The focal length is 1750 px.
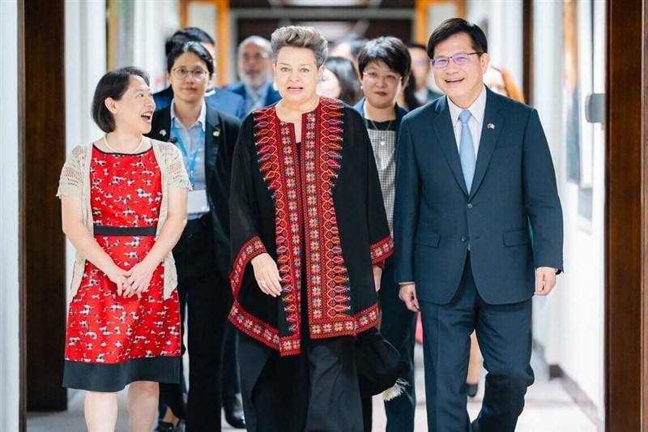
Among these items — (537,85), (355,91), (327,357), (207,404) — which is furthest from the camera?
(537,85)

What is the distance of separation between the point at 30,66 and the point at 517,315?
323 cm

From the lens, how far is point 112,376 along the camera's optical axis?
6188mm

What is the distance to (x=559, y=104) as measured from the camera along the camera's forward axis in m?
10.0

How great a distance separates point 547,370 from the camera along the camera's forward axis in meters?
10.2

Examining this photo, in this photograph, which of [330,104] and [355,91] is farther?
[355,91]

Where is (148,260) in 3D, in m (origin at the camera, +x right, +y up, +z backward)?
(-0.62, -0.16, -6.24)

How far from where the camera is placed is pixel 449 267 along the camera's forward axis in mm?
6148

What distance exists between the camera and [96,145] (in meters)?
6.33

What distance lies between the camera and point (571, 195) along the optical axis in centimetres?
964

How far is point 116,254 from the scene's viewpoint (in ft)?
20.5

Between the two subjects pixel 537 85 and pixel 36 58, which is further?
pixel 537 85

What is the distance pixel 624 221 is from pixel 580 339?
2.30m

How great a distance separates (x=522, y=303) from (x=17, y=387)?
199cm

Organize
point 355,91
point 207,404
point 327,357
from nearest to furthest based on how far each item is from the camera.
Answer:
point 327,357 < point 207,404 < point 355,91

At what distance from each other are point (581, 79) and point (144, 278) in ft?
11.0

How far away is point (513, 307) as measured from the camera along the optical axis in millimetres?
6176

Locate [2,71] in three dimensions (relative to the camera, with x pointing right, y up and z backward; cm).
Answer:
(-118, 53, -644)

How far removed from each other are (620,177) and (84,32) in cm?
348

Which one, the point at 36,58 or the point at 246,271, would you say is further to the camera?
the point at 36,58

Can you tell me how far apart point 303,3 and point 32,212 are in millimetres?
17475

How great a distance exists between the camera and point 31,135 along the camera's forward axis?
8352 mm

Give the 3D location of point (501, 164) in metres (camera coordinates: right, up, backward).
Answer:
(0.62, 0.18, -6.11)
